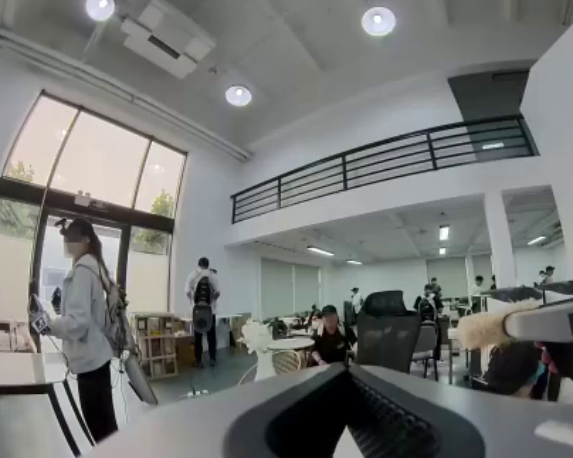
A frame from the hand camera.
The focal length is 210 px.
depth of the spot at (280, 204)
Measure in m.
4.542 m, roughly.
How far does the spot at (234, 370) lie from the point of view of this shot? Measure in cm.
The depth is 289.0 cm.
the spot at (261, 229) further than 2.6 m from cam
yes
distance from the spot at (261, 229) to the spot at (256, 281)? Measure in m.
1.656 m or so.
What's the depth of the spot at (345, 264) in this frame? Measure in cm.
564.7 cm.
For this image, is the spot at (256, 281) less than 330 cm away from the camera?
no
